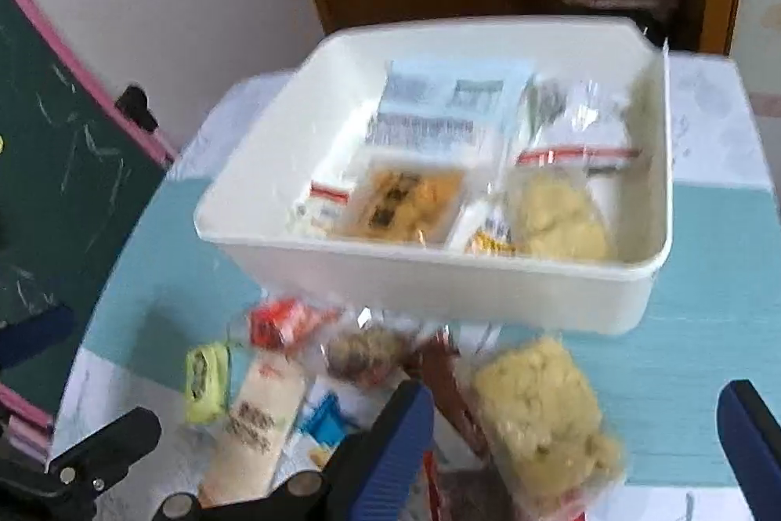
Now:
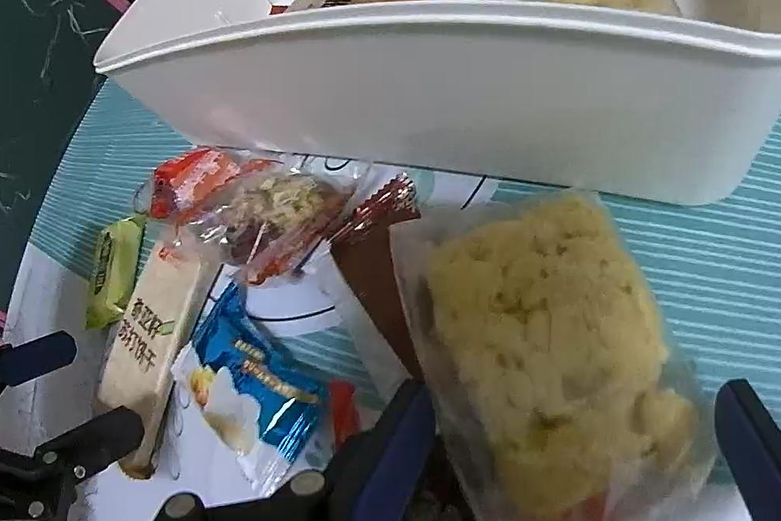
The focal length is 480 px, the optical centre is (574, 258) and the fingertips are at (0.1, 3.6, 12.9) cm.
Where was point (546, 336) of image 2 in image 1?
[540, 410]
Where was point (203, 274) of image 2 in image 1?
[306, 386]
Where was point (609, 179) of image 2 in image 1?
[564, 325]
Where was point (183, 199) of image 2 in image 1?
[286, 337]
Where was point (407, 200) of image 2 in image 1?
[448, 340]
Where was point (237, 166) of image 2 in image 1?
[318, 314]
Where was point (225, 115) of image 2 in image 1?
[308, 281]
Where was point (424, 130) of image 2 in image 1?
[458, 302]
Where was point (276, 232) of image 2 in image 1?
[377, 364]
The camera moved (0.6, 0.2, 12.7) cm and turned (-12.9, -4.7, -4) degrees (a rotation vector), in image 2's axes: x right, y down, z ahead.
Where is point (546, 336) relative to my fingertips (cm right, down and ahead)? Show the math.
In image 1: (540, 410)
Lens distortion: too large to triangulate
Depth ≈ 11.6 cm
Right of the camera = (x - centre x) * depth / focal length = (546 - 574) * 11.6 / 480 = -0.7 cm
Down from the camera = (y - centre y) * depth / focal length = (336 - 258) * 11.6 / 480 = 1.9 cm
From the fingertips = (right, down, depth) - fingertips = (-0.7, 1.9, 11.6) - (0.1, 3.6, 12.9) = (-0.8, -1.7, -1.3) cm
Between the fingers? no
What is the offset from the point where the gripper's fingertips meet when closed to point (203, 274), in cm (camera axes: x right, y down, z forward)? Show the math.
In image 1: (306, 386)
Lens distortion: too large to triangulate
Depth ≈ 16.1 cm
Right of the camera ≈ -16.0 cm
Down from the camera ≈ 0.7 cm
From the fingertips = (right, down, depth) - fingertips = (-16.0, 0.7, 16.1) - (0.1, 3.6, 12.9) = (-16.1, -2.9, 3.2) cm
Between the fingers? no
